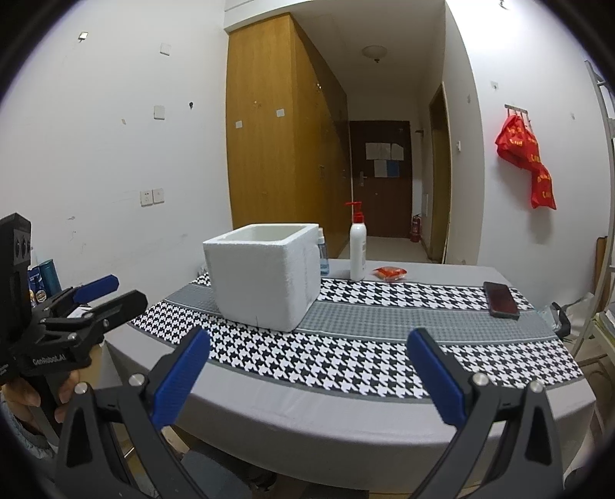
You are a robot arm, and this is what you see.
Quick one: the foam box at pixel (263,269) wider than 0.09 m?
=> Yes.
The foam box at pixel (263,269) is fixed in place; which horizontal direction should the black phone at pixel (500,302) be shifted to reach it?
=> left
